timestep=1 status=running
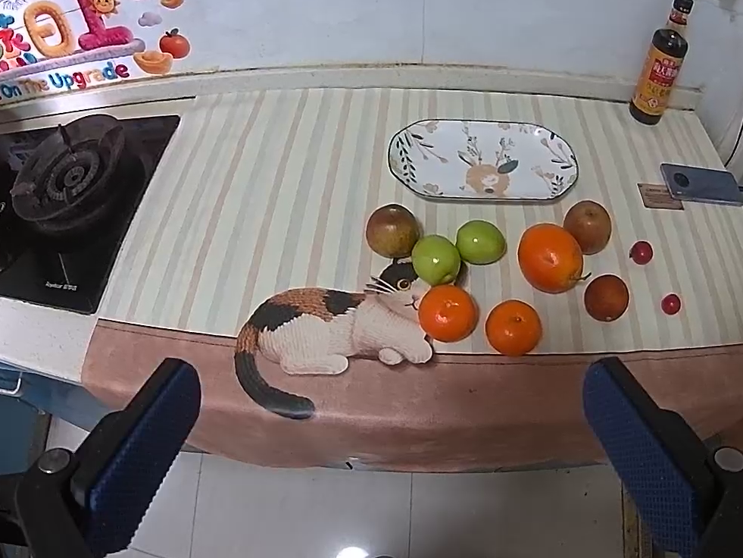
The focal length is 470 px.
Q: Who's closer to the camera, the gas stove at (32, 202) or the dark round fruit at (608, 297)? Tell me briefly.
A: The dark round fruit, by the look of it.
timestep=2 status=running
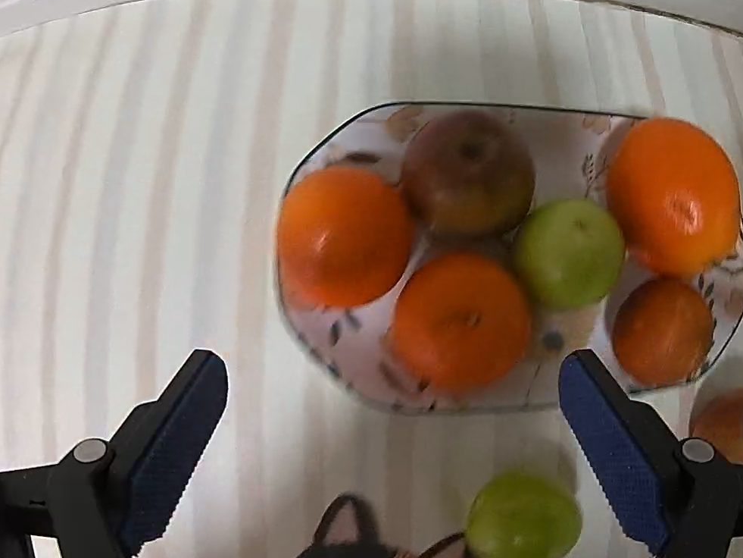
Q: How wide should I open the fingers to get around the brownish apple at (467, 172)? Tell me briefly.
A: Around 6.0 centimeters, I'd say.
